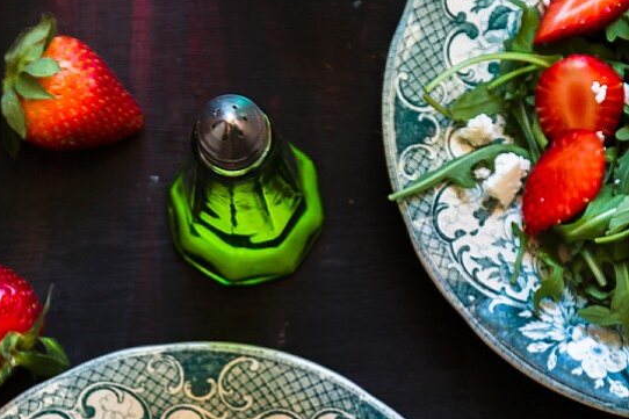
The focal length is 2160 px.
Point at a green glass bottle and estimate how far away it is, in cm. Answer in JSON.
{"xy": [244, 196], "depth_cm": 68.6}
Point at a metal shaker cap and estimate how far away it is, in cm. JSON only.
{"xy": [232, 132], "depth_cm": 65.1}
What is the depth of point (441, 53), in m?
0.697
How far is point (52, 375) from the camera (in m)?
0.712
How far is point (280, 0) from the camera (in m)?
0.728
